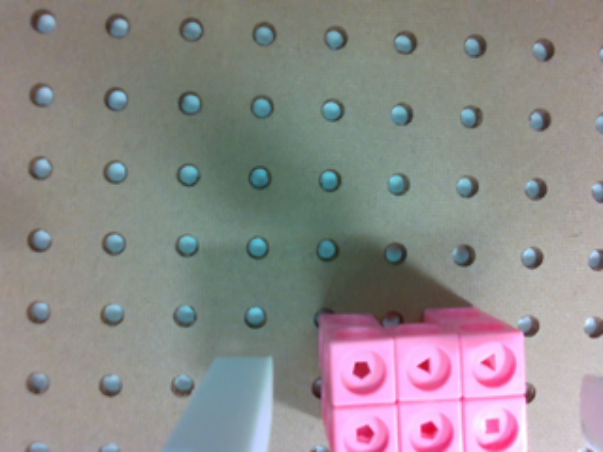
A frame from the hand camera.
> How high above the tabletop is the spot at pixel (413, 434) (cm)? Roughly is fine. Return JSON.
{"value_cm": 3}
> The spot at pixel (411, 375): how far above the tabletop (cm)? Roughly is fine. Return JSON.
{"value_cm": 3}
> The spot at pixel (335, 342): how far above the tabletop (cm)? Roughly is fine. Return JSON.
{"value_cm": 3}
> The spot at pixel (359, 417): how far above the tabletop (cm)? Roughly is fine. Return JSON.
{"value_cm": 3}
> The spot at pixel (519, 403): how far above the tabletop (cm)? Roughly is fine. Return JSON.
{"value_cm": 3}
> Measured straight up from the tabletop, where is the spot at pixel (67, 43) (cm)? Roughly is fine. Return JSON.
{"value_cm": 0}
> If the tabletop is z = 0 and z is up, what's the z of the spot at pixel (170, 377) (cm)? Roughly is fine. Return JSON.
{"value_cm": 0}
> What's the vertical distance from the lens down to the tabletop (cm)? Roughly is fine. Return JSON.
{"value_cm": 20}
